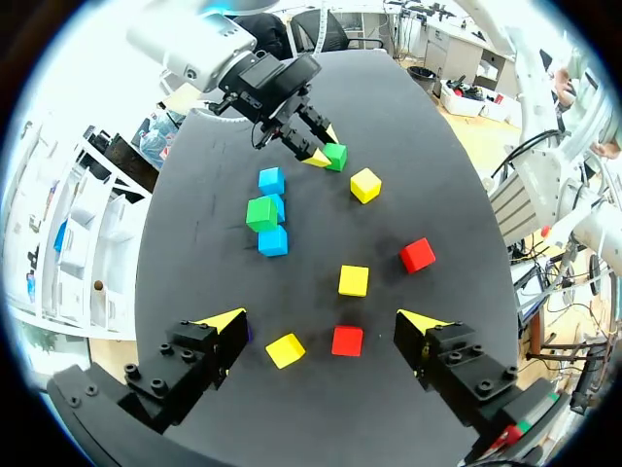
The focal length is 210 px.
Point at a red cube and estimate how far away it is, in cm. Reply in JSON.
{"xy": [418, 255], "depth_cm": 21.3}
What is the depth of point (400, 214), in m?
0.264
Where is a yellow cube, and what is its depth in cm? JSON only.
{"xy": [365, 185], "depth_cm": 25.1}
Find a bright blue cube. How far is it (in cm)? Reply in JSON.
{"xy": [273, 240], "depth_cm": 24.4}
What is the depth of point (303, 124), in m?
0.353
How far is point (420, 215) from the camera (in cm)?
25.9
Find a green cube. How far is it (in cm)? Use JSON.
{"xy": [262, 208], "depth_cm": 22.8}
